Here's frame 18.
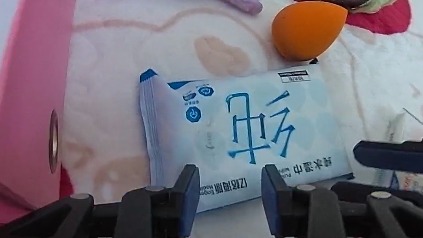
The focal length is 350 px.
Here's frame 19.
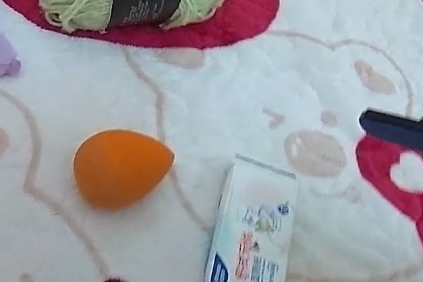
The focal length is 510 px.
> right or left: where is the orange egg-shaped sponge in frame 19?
left
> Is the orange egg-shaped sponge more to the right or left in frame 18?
right
